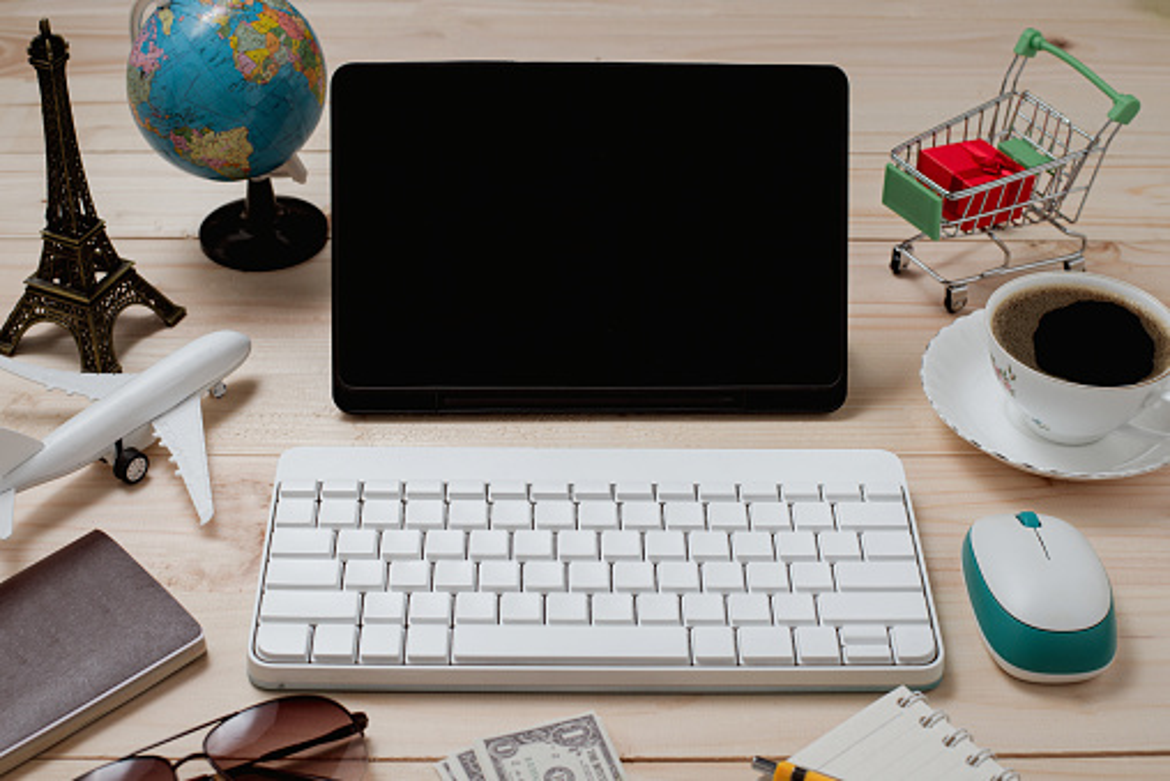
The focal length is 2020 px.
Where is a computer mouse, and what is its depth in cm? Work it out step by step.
Pixel: (1039, 597)
Endpoints: (989, 517), (1088, 676)
Size in the image = √((1088 - 989)² + (676 - 517)²) = 187 px
Actual size ≈ 7.5 cm
Distance = focal length · actual size / size in the image = 2020 · 7.5 / 187 = 81.0 cm
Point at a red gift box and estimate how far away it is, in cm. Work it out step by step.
Pixel: (975, 173)
Endpoints: (922, 150), (1021, 210)
Size in the image = √((1021 - 922)² + (210 - 150)²) = 116 px
Actual size ≈ 5.9 cm
Distance = focal length · actual size / size in the image = 2020 · 5.9 / 116 = 102.7 cm
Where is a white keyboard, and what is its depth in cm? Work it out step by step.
Pixel: (595, 572)
Endpoints: (263, 565), (927, 579)
Size in the image = √((927 - 263)² + (579 - 565)²) = 664 px
Actual size ≈ 27.4 cm
Distance = focal length · actual size / size in the image = 2020 · 27.4 / 664 = 83.4 cm
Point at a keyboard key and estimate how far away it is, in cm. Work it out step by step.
Pixel: (572, 646)
Endpoints: (452, 643), (689, 646)
Size in the image = √((689 - 452)² + (646 - 643)²) = 237 px
Actual size ≈ 9.5 cm
Distance = focal length · actual size / size in the image = 2020 · 9.5 / 237 = 81.0 cm
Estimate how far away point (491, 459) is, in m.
0.884
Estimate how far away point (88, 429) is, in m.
0.881
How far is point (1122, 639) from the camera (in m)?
0.830
